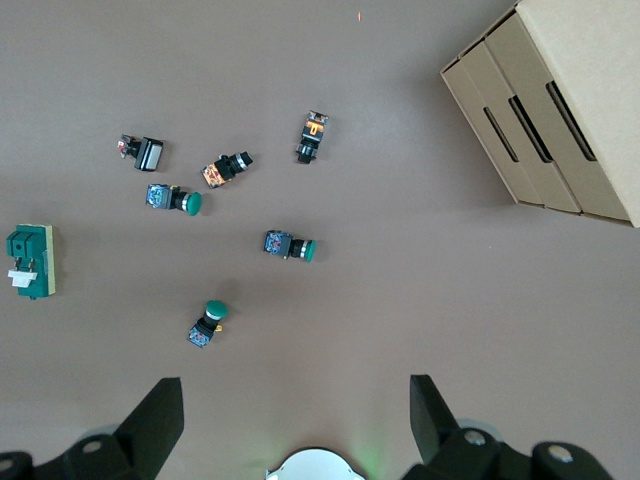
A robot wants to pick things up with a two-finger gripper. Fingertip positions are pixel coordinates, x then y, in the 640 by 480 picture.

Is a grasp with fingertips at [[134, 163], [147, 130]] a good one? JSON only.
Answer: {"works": true}

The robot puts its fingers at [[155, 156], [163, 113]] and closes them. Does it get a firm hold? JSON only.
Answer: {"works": false, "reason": "finger_hits_object"}

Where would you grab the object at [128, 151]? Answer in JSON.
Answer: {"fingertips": [[134, 171], [147, 130]]}

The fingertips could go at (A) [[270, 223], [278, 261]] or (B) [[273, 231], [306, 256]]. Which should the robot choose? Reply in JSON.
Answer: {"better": "A", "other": "too_narrow"}

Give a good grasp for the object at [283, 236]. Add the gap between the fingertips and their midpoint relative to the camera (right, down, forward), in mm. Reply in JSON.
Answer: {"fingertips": [[286, 260], [295, 228]], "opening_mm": 56, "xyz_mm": [-52, 5, 635]}

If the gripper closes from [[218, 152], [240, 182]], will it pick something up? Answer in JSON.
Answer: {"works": true}

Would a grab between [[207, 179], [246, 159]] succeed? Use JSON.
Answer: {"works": false, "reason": "finger_hits_object"}

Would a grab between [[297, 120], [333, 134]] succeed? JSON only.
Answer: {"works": true}

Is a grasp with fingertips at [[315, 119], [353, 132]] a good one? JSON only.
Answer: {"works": false, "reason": "finger_hits_object"}

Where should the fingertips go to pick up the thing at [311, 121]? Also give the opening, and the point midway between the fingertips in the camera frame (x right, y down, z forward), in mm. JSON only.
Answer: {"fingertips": [[296, 133], [326, 145]], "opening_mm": 49, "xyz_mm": [-16, -158, 601]}

